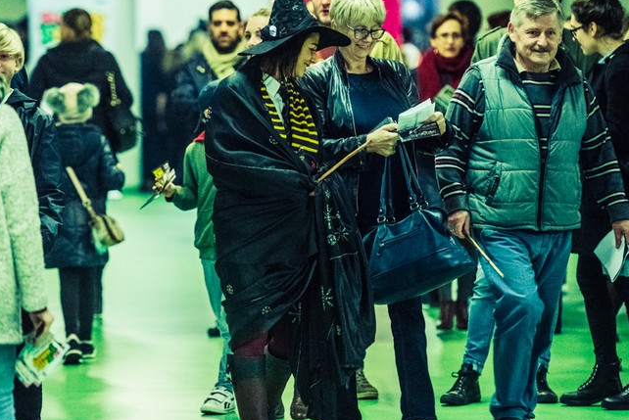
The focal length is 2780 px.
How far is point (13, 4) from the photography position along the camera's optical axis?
41.2 metres

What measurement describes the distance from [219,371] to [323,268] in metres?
2.95

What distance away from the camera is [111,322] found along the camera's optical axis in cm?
1775

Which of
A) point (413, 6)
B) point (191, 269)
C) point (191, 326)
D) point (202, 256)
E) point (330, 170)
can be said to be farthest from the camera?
point (413, 6)

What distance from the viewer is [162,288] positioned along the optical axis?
2047 centimetres

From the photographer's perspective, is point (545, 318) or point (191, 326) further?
point (191, 326)

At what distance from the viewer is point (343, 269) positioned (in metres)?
10.4

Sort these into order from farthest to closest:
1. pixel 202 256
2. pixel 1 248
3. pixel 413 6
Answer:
pixel 413 6
pixel 202 256
pixel 1 248

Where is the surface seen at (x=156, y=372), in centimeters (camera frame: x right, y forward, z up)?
(-83, 1462, -86)

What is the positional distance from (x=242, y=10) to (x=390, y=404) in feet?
119

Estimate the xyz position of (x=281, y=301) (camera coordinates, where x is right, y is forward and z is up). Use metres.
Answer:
(-0.12, 10.35, -0.34)

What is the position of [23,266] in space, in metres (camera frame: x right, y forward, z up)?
(-0.87, 8.33, -0.17)

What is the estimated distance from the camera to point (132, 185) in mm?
36980

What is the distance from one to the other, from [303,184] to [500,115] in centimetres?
108

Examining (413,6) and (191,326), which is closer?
(191,326)

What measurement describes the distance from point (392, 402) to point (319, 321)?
2.74 metres

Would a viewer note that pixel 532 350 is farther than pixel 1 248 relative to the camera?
Yes

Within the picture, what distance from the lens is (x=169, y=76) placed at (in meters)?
34.5

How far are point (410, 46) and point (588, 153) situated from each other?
22.8 meters

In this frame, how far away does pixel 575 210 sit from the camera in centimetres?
1122

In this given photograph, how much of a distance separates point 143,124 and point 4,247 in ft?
90.8

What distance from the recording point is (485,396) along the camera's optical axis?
43.5ft

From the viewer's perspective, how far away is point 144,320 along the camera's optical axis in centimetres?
1778
